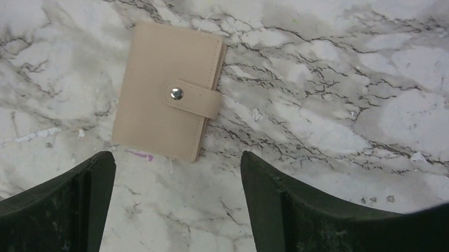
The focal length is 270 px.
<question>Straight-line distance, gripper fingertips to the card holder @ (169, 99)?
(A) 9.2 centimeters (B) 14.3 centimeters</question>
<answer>A</answer>
